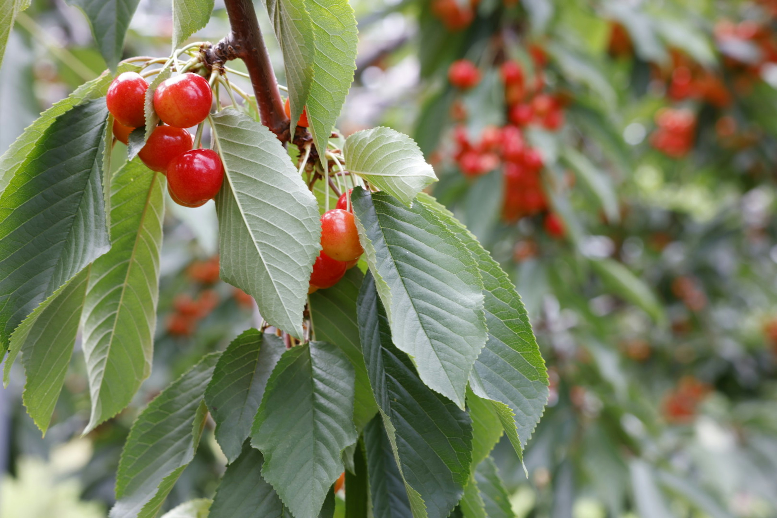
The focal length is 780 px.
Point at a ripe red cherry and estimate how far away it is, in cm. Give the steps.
Location: (183, 100)
Endpoints: (154, 109), (211, 91)
Size in pixels = √((211 − 154)² + (109 − 91)²) = 60 px
True size ≈ 2.1 cm
Distance from the camera = focal length × true size / size in pixels = 780 × 2.1 / 60 = 27.3 cm
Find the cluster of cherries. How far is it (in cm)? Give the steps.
Location: (171, 134)
Endpoints: (134, 72), (210, 198)
Size in pixels = √((210 − 134)² + (198 − 72)²) = 147 px
True size ≈ 5.2 cm
Distance from the camera = focal length × true size / size in pixels = 780 × 5.2 / 147 = 27.6 cm
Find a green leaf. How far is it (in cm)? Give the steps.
Location: (123, 293)
Endpoints: (102, 421), (142, 165)
Size in pixels = √((142 − 102)² + (421 − 165)²) = 259 px
True size ≈ 10.8 cm
Distance from the camera = focal length × true size / size in pixels = 780 × 10.8 / 259 = 32.5 cm
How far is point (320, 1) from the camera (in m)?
0.278
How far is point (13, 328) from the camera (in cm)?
27.0
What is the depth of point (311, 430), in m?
0.276
